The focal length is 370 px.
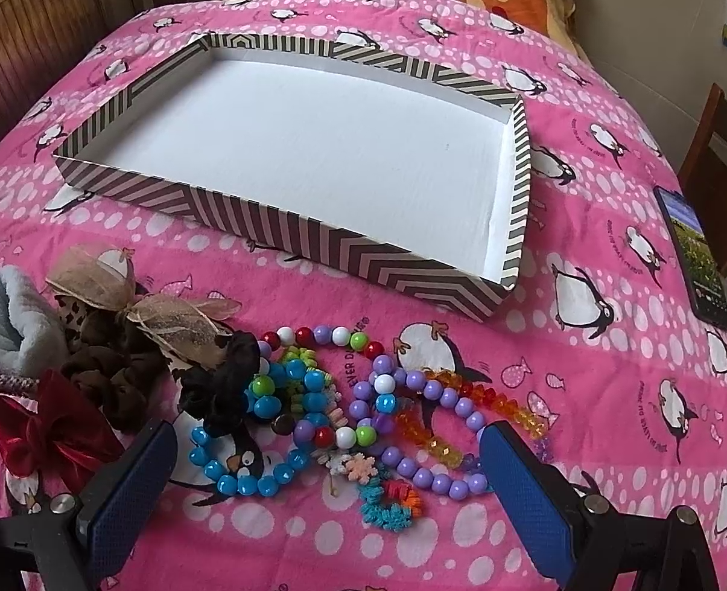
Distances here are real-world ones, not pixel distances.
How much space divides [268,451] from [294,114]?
0.255 meters

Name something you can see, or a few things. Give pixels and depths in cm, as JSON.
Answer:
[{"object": "empty striped box", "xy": [294, 249], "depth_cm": 20.0}, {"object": "red bow", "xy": [53, 428], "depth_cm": 10.8}, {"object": "black scrunchie", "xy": [222, 386], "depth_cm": 13.5}, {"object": "brown scrunchie", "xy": [114, 375], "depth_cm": 13.4}, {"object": "pale blue fluffy scrunchie", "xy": [14, 332], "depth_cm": 12.5}, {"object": "beige bow", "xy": [125, 290], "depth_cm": 15.6}]

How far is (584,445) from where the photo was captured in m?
0.169

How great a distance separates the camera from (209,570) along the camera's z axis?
0.120 meters

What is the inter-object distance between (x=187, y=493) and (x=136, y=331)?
8.1cm

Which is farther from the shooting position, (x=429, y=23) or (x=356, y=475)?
(x=429, y=23)

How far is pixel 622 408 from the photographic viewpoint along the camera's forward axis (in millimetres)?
183

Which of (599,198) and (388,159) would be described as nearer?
(388,159)

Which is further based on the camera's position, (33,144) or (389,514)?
(33,144)

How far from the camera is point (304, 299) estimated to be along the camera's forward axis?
195mm

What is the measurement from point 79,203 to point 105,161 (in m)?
0.048

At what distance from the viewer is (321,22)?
0.367m

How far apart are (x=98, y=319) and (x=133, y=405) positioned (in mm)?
54

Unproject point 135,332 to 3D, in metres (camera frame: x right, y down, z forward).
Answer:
(-0.110, 0.017, 0.155)

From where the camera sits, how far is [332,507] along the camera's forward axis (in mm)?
144

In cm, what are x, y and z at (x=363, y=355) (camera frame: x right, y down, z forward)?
(0.0, 2.9, 18.2)

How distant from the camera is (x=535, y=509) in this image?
2.85 inches

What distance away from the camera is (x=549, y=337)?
20.1 centimetres
